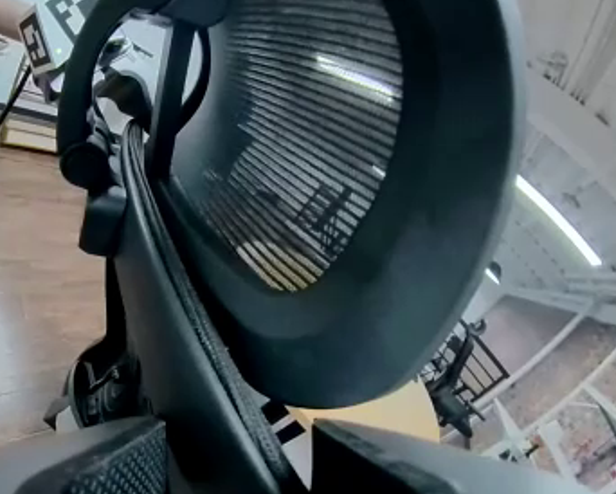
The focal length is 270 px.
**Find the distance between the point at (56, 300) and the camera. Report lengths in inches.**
37.8 in, roughly.

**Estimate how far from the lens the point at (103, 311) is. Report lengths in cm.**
The depth is 113.5 cm.

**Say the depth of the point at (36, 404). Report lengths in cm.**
The point at (36, 404) sits about 57.2 cm away.

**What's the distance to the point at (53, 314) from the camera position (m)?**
0.892 m or so.

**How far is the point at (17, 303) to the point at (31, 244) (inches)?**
Best guess: 18.7 in.

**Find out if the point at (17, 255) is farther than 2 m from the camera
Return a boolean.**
false

